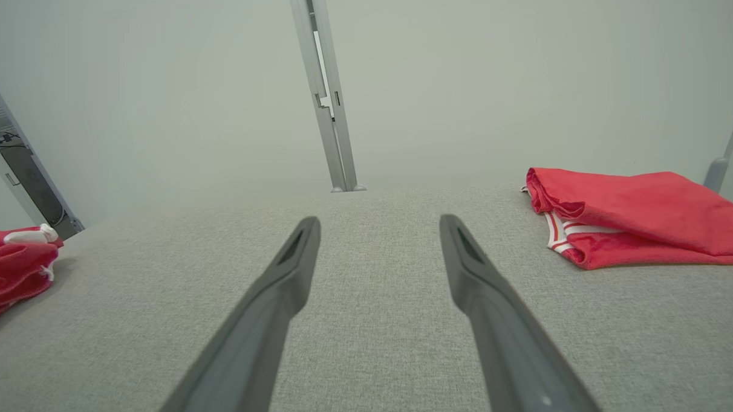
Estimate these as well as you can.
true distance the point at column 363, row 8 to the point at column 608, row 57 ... 55.5 cm
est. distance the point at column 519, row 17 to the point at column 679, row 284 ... 60.8 cm
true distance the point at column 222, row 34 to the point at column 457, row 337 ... 83.3 cm
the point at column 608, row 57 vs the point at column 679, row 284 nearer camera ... the point at column 679, row 284
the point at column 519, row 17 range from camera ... 62.2 cm
